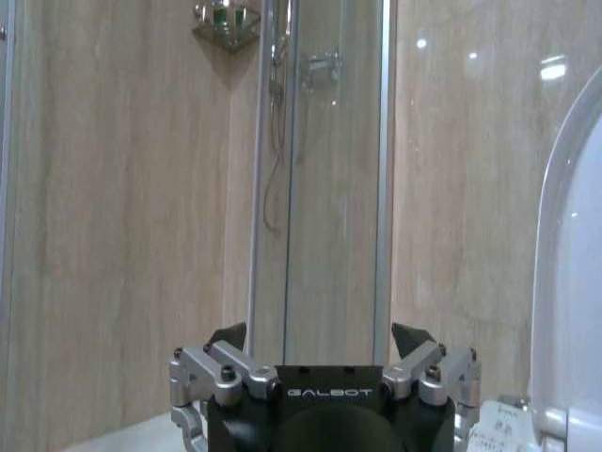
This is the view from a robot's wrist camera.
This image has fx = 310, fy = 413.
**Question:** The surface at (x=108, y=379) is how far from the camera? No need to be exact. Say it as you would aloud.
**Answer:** One hundred sixteen centimetres.

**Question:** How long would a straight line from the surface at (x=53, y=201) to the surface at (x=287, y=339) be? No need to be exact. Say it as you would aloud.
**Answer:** Ninety-three centimetres.

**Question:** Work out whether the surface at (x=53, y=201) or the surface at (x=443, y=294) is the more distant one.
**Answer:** The surface at (x=53, y=201).

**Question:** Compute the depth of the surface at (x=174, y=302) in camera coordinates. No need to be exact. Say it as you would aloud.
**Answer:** One hundred thirty-three centimetres.

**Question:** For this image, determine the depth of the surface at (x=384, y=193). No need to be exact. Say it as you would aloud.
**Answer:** Ninety-one centimetres.

